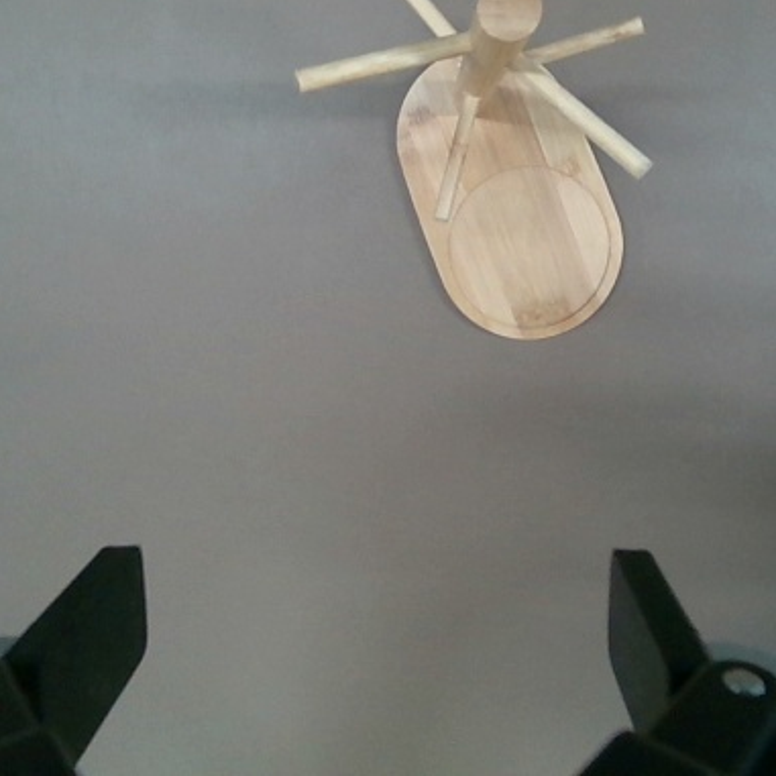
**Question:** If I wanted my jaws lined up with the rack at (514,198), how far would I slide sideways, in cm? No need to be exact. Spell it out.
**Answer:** right seven centimetres

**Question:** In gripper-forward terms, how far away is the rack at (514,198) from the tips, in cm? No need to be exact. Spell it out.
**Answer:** forty-two centimetres

